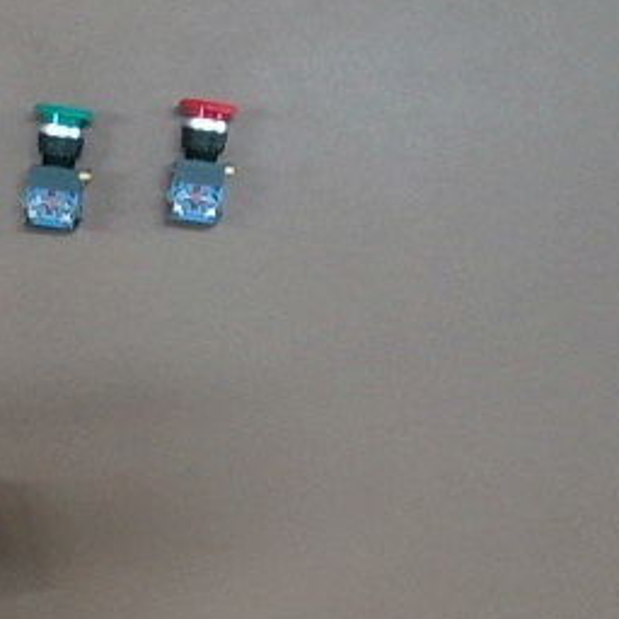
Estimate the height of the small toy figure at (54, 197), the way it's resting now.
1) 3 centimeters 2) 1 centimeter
1) 3 centimeters
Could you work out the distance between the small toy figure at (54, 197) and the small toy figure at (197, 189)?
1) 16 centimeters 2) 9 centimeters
2) 9 centimeters
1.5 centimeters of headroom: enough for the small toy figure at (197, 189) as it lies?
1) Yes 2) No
2) No
